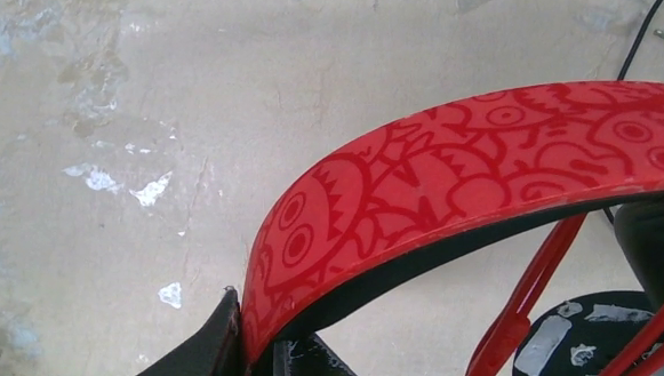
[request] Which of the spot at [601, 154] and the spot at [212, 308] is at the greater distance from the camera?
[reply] I'd go with the spot at [212, 308].
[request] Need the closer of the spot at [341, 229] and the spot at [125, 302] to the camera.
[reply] That would be the spot at [341, 229].
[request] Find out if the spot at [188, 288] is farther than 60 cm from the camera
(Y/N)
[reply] N
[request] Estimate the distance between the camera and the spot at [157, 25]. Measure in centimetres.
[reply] 32.4 cm or so.
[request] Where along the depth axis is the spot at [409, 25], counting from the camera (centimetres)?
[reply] Maybe 33.0 cm.
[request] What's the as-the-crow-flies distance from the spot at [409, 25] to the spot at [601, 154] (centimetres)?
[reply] Looks like 26.5 cm.
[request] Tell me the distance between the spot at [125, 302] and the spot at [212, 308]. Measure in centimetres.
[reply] roughly 6.0 cm
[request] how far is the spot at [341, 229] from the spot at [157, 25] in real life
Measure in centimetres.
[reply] Best guess: 28.3 cm.
